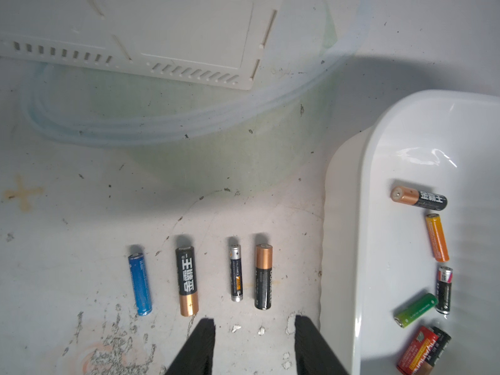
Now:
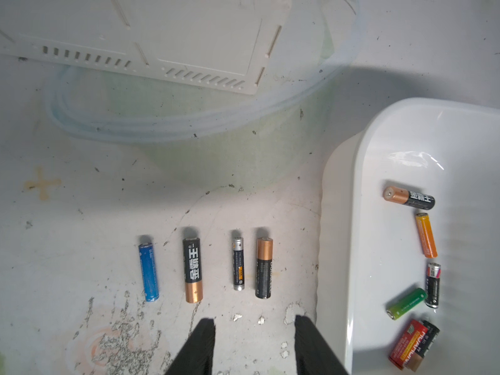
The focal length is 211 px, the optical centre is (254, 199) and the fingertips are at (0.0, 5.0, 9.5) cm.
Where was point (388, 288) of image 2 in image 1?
[396, 294]
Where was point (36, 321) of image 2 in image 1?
[23, 337]
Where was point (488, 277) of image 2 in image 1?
out of view
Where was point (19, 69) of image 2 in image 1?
out of view
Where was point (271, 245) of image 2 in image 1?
[271, 253]
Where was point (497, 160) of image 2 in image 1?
out of view
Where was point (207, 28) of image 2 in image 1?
[192, 16]
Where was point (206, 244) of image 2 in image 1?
[201, 252]
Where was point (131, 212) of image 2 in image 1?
[120, 220]
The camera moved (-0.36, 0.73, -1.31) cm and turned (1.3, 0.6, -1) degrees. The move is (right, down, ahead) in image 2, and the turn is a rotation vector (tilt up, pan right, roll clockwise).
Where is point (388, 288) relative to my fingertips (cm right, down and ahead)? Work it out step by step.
Same point in image 1: (396, 294)
Lens distortion: small
With the camera's turn undone = (396, 294) rotated by (-1.3, -0.6, 1) degrees = (393, 302)
Disparity in y = 302 - 288 = 14 px
Pixels from centre = 302 - 199 = 103 px
Depth = (focal length × move down - pixels from centre × move ahead) / disparity = (211 × 0.73 - 103 × (-1.31)) / 14 = (154.03 - (-134.93)) / 14 = 288.96 / 14 = 20.6 cm
Right of the camera ≈ 13.1 cm
Down from the camera ≈ 8.1 cm
Offset = (right, down, depth) - fingertips = (13.1, 8.1, 20.6) - (0.0, 5.0, 9.5) = (13.1, 3.1, 11.1) cm
Is that point where the fingertips would close? no
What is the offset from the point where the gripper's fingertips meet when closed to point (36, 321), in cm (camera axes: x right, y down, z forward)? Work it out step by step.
Same point in image 1: (23, 337)
Lens distortion: small
With the camera's turn undone = (23, 337) rotated by (-1.3, -0.6, 1) degrees = (12, 341)
Disparity in x = 12 - 36 = -24 px
Pixels from centre = 12 - 254 = -242 px
Depth = (focal length × move right - pixels from centre × move ahead) / disparity = (211 × (-0.36) - (-242) × (-1.31)) / (-24) = (-75.96 - 317.02) / (-24) = -392.98 / (-24) = 16.4 cm
Right of the camera ≈ -17.1 cm
Down from the camera ≈ 8.8 cm
Offset = (right, down, depth) - fingertips = (-17.1, 8.8, 16.4) - (0.0, 5.0, 9.5) = (-17.1, 3.8, 6.9) cm
Is that point where the fingertips would close? no
